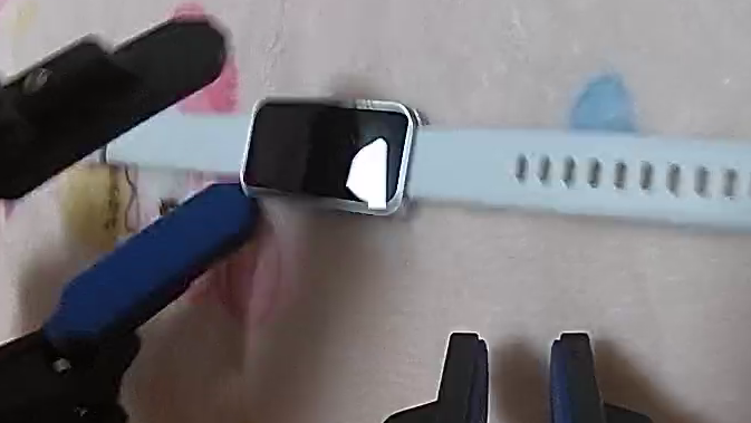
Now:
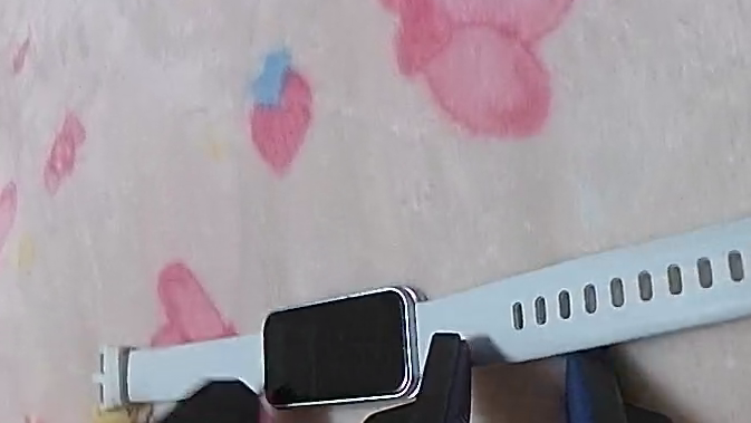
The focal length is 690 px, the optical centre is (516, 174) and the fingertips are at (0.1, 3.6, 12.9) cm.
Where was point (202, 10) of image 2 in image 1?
out of view
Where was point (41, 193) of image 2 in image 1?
out of view
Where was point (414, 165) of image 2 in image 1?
out of view
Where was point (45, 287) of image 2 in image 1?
[41, 41]
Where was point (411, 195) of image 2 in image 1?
out of view
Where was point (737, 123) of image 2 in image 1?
out of view
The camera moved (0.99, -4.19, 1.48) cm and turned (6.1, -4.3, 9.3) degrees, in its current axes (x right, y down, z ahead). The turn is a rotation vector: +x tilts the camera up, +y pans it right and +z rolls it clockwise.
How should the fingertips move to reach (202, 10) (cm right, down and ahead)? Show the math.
Same point in image 1: out of view, so can't triangulate
Estimated depth ≈ 20.4 cm
Right of the camera ≈ -10.2 cm
Down from the camera ≈ -5.4 cm
From the fingertips = (right, down, depth) - fingertips = (-10.2, -5.4, 20.4) - (0.1, 3.6, 12.9) = (-10.3, -9.0, 7.5) cm
Would the fingertips close on that exact spot? no
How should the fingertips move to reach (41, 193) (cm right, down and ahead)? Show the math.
Same point in image 1: out of view, so can't triangulate
Estimated depth ≈ 23.2 cm
Right of the camera ≈ -19.3 cm
Down from the camera ≈ 0.8 cm
From the fingertips = (right, down, depth) - fingertips = (-19.3, 0.8, 23.2) - (0.1, 3.6, 12.9) = (-19.4, -2.8, 10.3) cm
Would the fingertips close on that exact spot? no
